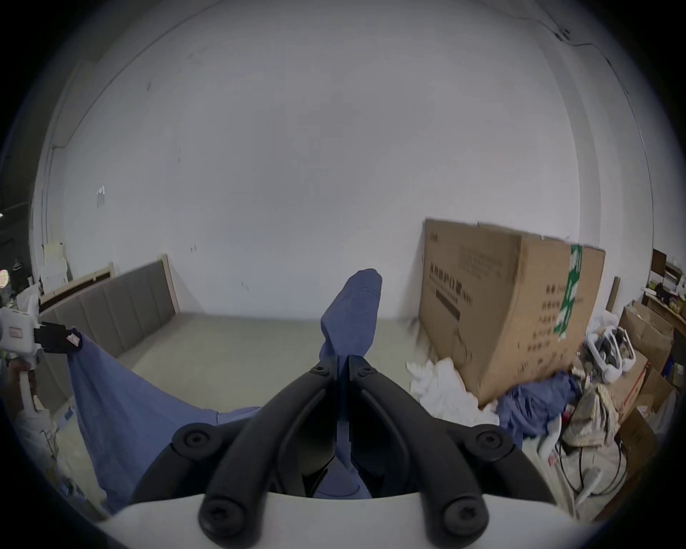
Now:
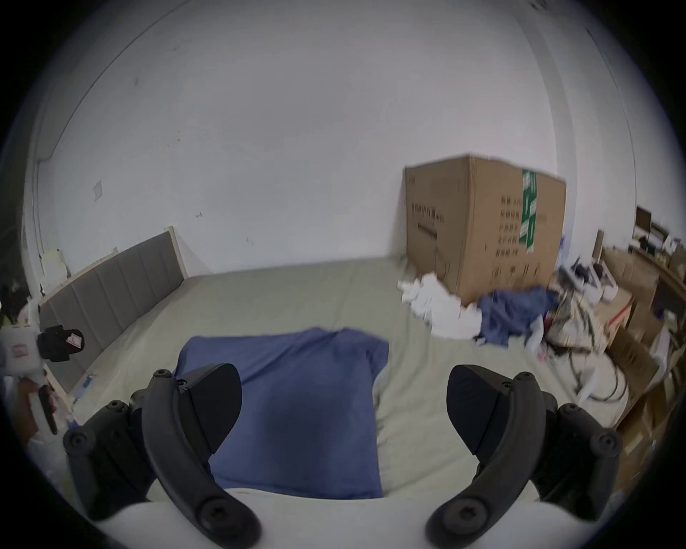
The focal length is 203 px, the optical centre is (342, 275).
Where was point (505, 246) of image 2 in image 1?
[539, 339]
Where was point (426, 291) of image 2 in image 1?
[440, 383]
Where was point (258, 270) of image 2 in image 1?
[252, 319]
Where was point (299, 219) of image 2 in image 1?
[301, 270]
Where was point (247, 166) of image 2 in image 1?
[247, 202]
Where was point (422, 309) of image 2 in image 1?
[434, 408]
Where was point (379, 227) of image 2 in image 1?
[391, 285]
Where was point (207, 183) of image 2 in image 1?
[203, 215]
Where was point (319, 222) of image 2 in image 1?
[323, 276]
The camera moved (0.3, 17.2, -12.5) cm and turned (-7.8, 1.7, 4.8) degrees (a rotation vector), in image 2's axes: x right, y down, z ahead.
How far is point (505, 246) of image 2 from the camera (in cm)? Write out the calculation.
Match in image 1: (539, 339)
Lens distortion: too large to triangulate
Estimated depth ≈ 51.9 cm
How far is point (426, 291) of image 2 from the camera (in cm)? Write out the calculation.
Match in image 1: (440, 383)
Lens distortion: too large to triangulate
Estimated depth ≈ 68.9 cm
